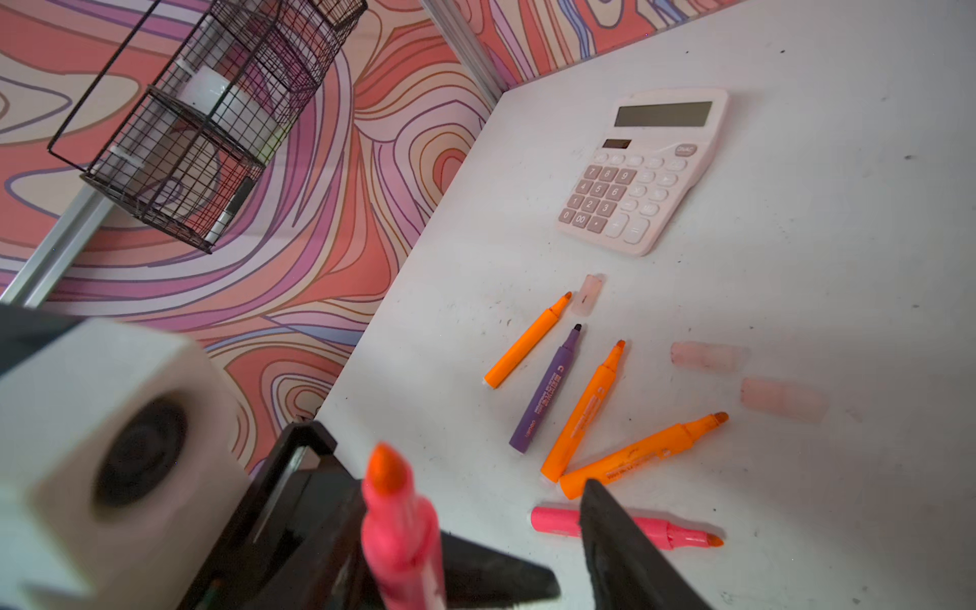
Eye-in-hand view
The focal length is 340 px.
(1) Which edge of the photo, right or left, is the calculator farther from?
Solution: left
(2) The calculator would fall on which page of a book spread, left or right, if the image is printed mirrored?
Solution: left
